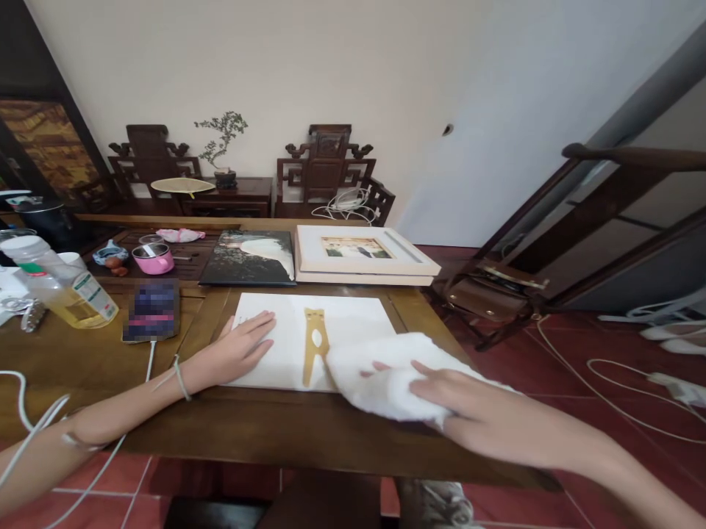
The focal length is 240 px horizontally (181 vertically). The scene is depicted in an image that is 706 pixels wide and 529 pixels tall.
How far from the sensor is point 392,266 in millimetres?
518

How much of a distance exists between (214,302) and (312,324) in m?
0.190

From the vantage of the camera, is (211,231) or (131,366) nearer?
(131,366)

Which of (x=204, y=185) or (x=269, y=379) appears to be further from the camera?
(x=204, y=185)

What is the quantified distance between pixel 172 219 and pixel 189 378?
99.0cm

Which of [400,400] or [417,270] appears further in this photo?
[417,270]

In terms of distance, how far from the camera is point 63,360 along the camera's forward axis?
0.211 metres

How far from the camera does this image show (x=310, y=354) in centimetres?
32.9

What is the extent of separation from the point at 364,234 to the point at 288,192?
1.006 m

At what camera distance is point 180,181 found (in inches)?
38.37

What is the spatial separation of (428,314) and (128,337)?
1.631 feet

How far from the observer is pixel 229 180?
3.537ft

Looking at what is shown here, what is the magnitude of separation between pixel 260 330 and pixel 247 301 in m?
0.104

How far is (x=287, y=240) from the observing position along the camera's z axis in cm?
61.9

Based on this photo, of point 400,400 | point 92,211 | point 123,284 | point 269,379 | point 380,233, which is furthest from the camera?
point 92,211

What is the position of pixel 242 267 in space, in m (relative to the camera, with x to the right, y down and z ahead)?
(-0.228, 0.008, 0.465)

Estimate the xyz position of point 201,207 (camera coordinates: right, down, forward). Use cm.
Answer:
(-76.9, -40.7, 107.6)

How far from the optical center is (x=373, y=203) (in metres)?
1.413

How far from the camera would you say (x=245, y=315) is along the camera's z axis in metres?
0.360

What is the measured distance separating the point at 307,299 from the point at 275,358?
5.93 inches

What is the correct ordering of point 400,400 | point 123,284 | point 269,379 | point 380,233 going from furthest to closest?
point 380,233
point 123,284
point 269,379
point 400,400

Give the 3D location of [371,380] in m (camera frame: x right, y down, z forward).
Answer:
(0.018, 0.160, 0.261)

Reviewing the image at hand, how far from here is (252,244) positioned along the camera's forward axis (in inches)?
22.06
